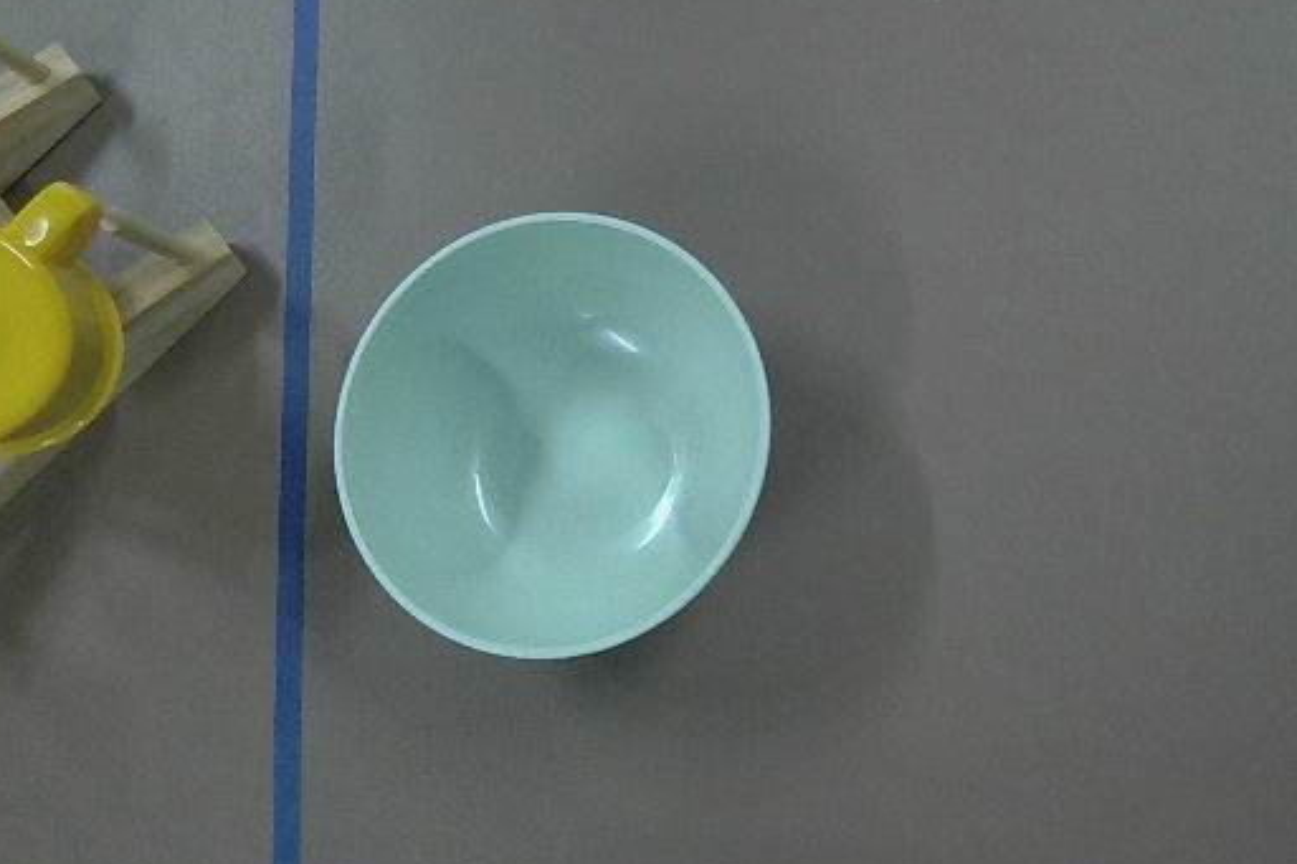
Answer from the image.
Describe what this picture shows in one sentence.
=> A pale green bowl sits on a grey surface to the right of a strip of blue tape, with a yellow cup and part of a wooden rack with pegs at the left edge.
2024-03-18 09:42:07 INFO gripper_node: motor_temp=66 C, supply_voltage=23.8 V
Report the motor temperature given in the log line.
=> The motor temperature is 66 C.
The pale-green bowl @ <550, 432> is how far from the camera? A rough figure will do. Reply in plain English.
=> Close to 40 cm.
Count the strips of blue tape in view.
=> There is one strip of blue tape.
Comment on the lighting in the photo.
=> The lighting is rather dim, with soft shadows and a few bright reflections on the shiny surfaces.
